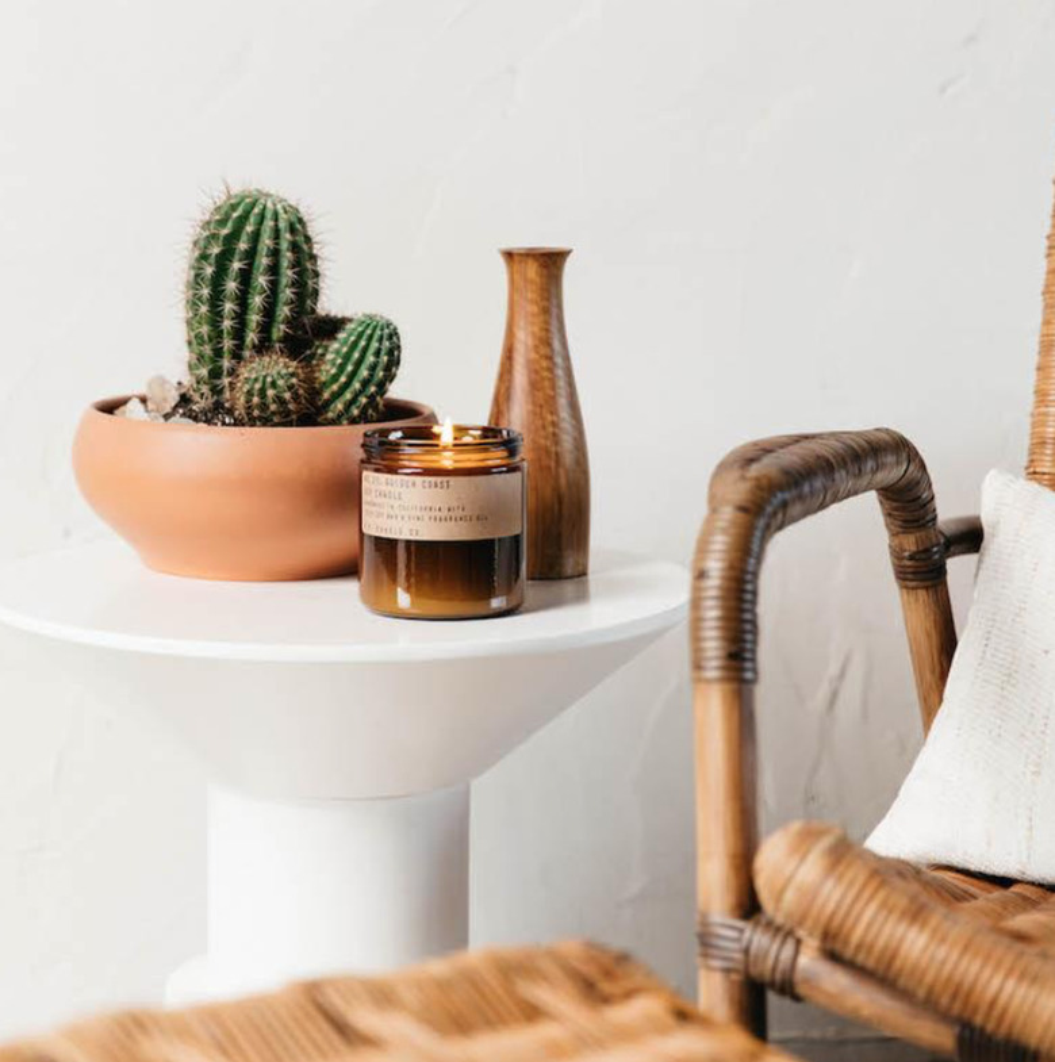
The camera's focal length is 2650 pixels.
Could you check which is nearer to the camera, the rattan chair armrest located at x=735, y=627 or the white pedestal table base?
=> Between the rattan chair armrest located at x=735, y=627 and the white pedestal table base, the one closer to the camera is the rattan chair armrest.
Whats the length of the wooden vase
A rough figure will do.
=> Along its longest axis, the wooden vase measures 0.2 m.
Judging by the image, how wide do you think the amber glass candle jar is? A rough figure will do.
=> The real width of the amber glass candle jar is roughly 0.1 m.
